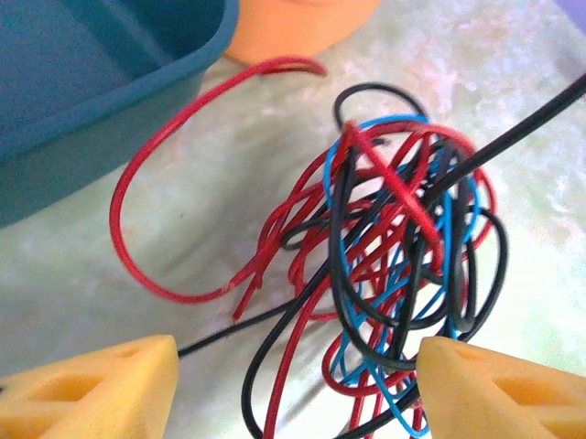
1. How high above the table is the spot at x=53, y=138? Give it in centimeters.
6.5 centimeters
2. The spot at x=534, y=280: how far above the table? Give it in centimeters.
0.0 centimeters
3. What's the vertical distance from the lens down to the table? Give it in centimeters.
16.4 centimeters
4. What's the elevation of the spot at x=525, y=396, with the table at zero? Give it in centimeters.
10.8 centimeters
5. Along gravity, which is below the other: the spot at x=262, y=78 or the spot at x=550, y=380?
the spot at x=262, y=78
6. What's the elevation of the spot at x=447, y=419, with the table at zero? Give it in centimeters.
9.4 centimeters
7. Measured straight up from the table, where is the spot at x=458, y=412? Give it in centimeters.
10.0 centimeters
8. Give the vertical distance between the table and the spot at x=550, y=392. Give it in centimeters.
11.2 centimeters
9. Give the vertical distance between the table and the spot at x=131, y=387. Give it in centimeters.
8.5 centimeters
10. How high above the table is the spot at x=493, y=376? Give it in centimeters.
10.7 centimeters
